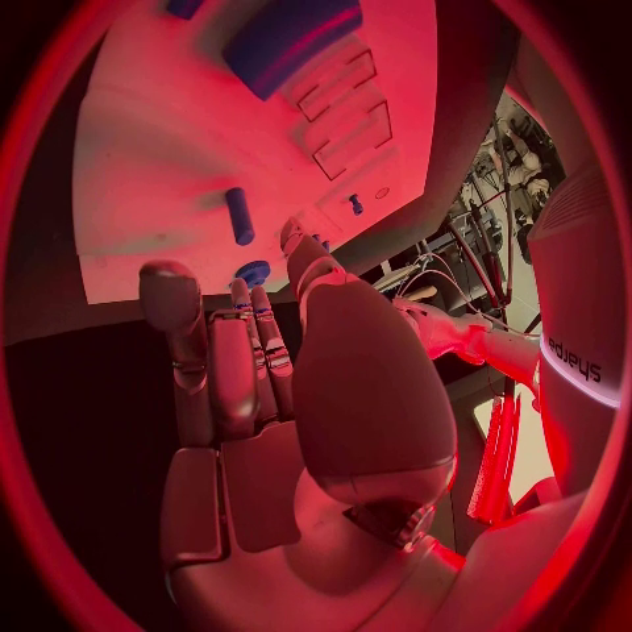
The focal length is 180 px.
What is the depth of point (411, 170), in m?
0.196
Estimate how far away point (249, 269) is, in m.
0.261
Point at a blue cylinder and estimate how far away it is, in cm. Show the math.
Position in the image: (236, 198)
Endpoints: (233, 189), (247, 244)
Apparent span = √((247 - 233)² + (244 - 189)²) = 57 px
Real span ≈ 4.2 cm
Distance from the camera = focal length × real span / apparent span = 180 × 4.2 / 57 = 13.3 cm
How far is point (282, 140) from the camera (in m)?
0.110
